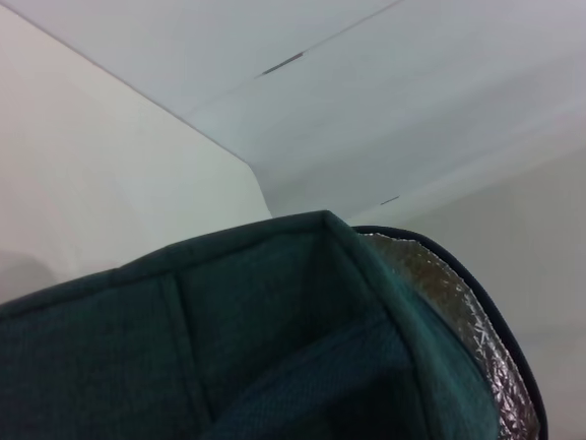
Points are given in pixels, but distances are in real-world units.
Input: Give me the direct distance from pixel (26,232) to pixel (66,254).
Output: The distance is about 3.0cm.
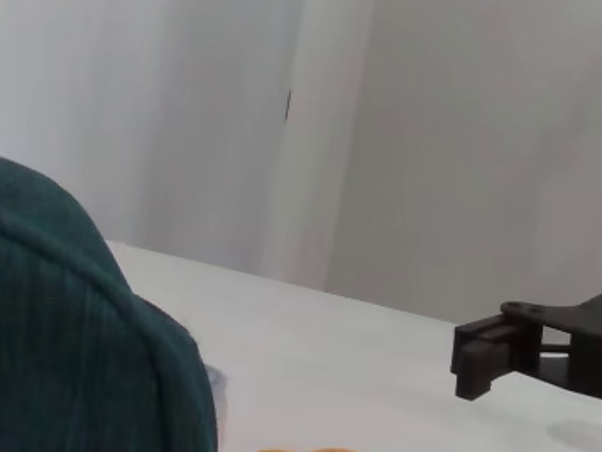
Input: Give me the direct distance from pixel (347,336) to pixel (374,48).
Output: The distance is about 89.4cm.
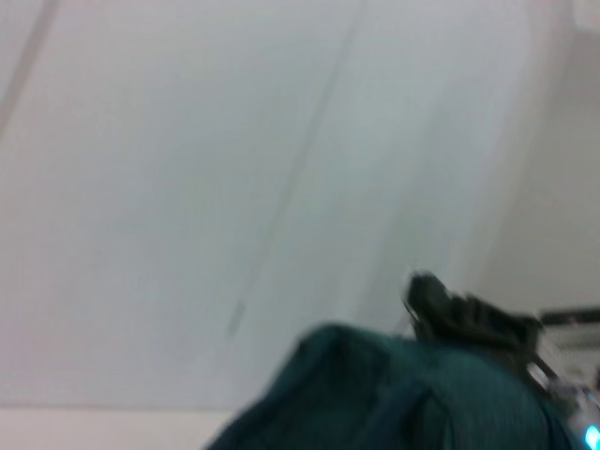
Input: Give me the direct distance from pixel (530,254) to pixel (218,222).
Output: The distance is about 112.5cm.
